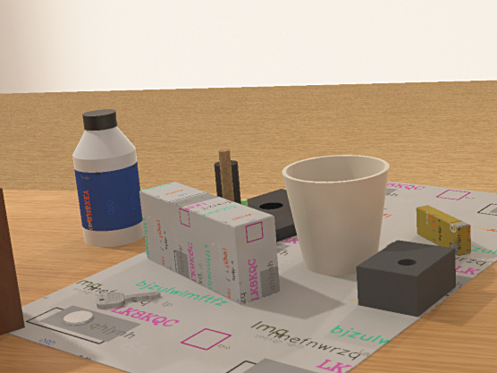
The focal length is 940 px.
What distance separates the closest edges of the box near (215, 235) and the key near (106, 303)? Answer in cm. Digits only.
3.4
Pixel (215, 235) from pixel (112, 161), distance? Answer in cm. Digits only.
17.0
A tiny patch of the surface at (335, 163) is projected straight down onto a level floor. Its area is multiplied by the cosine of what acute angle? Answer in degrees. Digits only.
80
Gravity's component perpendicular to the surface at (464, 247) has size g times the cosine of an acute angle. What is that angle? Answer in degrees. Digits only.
90
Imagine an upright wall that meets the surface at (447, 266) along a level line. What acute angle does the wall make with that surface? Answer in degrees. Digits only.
0
